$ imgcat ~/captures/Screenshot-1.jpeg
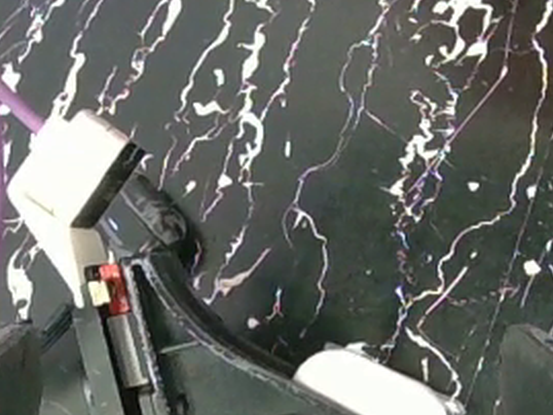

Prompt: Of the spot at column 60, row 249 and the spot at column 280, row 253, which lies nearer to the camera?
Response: spot at column 60, row 249

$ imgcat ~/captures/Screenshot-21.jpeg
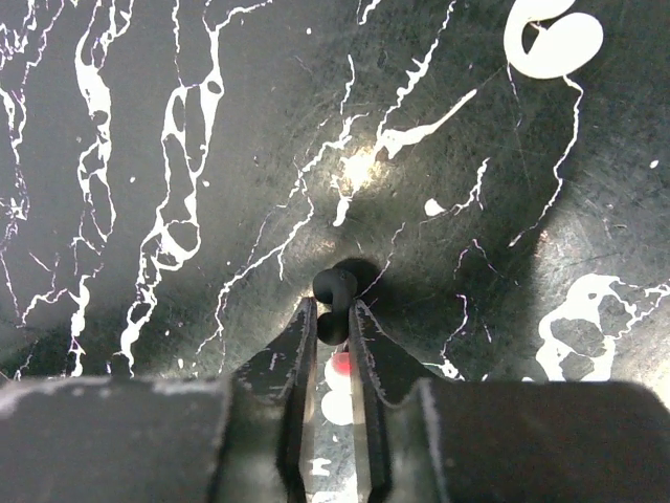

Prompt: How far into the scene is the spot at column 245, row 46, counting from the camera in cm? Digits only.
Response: 15.3

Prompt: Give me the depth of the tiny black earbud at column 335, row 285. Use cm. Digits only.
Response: 14.6

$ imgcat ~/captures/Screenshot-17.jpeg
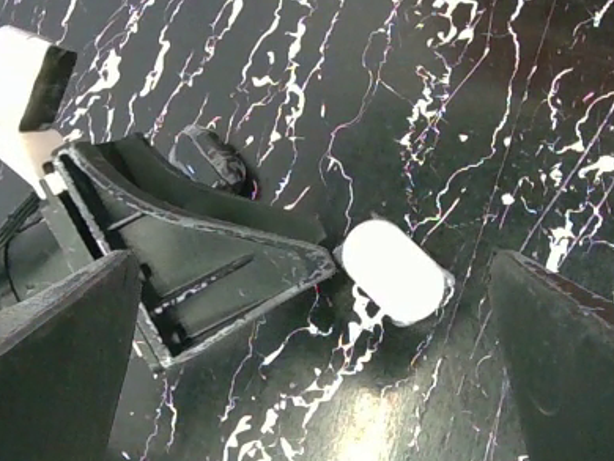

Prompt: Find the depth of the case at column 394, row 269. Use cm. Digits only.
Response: 35.3

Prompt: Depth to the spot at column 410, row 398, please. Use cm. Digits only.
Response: 35.0

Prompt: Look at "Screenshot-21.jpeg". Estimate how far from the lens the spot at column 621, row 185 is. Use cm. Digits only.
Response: 12.0

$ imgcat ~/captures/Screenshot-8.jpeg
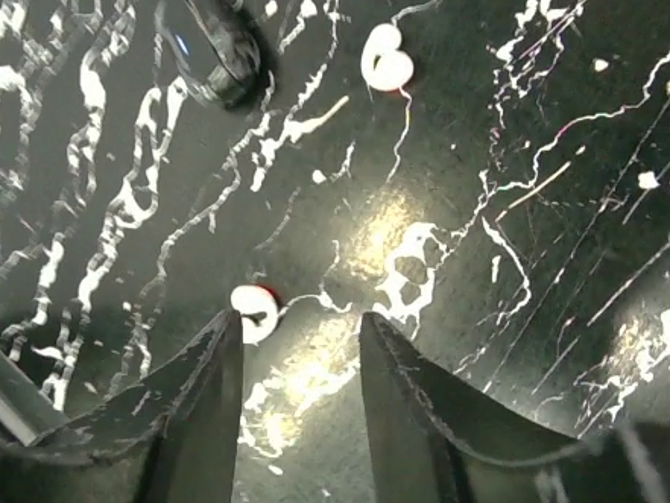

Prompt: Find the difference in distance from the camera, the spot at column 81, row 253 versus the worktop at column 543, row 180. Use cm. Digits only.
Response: 9.6

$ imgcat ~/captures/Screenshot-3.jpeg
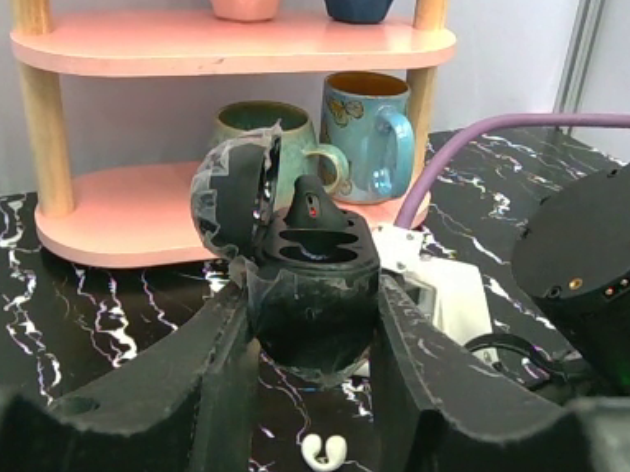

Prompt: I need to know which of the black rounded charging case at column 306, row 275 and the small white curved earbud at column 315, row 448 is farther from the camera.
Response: small white curved earbud

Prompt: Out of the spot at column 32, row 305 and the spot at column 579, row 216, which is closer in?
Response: spot at column 579, row 216

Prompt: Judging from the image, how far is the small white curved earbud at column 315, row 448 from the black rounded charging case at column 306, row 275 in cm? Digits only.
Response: 31.9

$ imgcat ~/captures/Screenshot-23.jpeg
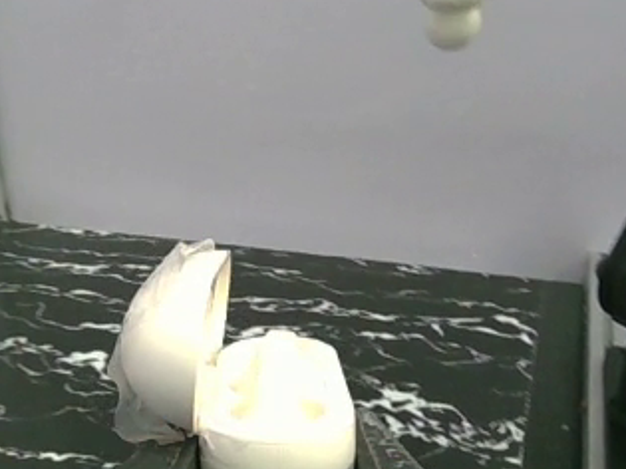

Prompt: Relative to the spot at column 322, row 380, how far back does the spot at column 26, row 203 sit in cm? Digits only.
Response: 88.2

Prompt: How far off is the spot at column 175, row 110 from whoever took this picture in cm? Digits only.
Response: 88.8

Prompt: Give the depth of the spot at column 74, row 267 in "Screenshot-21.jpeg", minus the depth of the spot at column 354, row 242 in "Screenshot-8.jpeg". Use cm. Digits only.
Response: -7.1

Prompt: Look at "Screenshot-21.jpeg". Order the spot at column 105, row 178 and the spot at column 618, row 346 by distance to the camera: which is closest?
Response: spot at column 618, row 346

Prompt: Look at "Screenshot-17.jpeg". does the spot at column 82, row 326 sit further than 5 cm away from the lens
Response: Yes

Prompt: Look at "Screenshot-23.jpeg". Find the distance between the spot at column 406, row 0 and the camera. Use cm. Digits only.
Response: 77.5

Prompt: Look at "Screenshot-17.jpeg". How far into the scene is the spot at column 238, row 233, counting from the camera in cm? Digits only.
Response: 26.0

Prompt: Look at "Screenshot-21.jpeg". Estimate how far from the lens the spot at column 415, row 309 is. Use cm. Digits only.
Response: 14.7

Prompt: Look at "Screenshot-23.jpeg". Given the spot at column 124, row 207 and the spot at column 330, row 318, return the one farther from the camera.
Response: spot at column 124, row 207

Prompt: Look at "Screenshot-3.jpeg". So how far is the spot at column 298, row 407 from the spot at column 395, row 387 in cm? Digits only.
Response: 36.4

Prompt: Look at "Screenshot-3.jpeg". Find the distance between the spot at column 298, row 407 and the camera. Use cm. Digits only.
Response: 44.3

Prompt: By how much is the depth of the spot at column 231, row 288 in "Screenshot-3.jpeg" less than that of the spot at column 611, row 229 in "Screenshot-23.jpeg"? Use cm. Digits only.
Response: 66.3

